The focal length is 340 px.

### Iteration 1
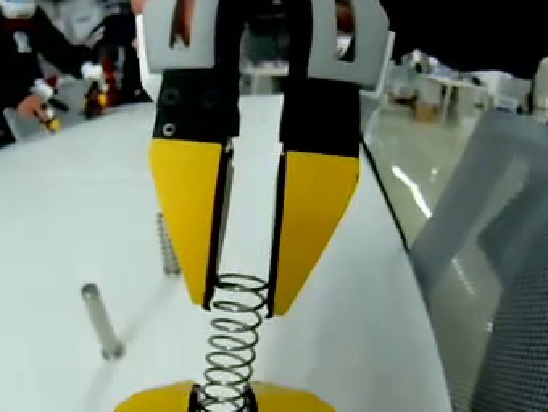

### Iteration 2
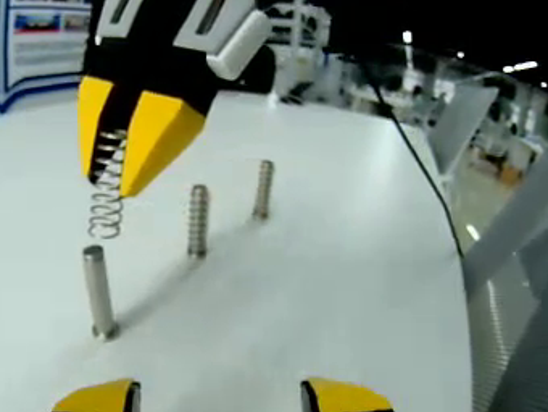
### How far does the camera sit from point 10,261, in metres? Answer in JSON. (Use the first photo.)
{"answer_m": 0.298}

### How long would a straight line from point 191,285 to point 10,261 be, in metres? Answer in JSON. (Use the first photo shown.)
{"answer_m": 0.342}

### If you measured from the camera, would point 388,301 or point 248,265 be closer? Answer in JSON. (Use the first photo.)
{"answer": "point 388,301"}

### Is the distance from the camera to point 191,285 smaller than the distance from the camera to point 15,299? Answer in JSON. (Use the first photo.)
{"answer": true}

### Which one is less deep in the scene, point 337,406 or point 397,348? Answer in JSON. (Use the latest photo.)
{"answer": "point 337,406"}

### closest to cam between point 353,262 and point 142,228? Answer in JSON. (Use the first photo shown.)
{"answer": "point 353,262"}

